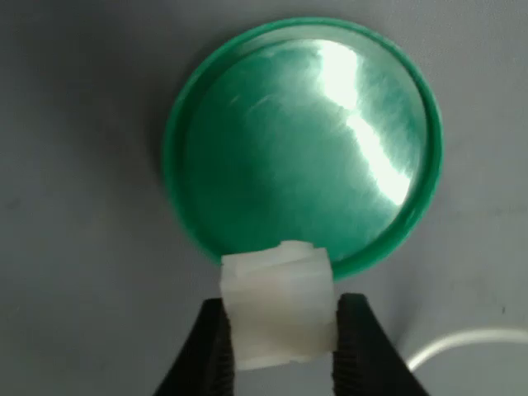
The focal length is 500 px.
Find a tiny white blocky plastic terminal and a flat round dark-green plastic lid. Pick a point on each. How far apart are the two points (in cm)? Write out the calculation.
Tiny white blocky plastic terminal: at (279, 307), depth: about 11.9 cm
Flat round dark-green plastic lid: at (300, 144), depth: about 14.9 cm
Gap in the image plane: about 4.2 cm
Depth gap = 14.9 - 11.9 = 3.0 cm
Straight-line distance = sqrt(gap in the image plane^2 + depth gap^2) = sqrt(4.2^2 + 3.0^2) = 5.2 cm
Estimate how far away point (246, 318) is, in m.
0.117
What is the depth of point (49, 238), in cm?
15.8
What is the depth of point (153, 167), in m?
0.152
